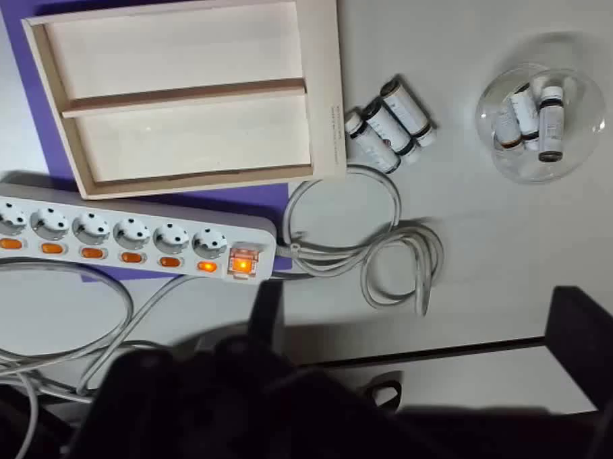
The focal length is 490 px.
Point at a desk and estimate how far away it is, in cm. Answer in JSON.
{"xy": [498, 249], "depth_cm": 65.1}
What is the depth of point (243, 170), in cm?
55.6
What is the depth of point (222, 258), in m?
0.568
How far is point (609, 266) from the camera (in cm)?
68.6
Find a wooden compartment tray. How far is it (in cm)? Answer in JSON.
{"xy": [324, 87], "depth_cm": 49.7}
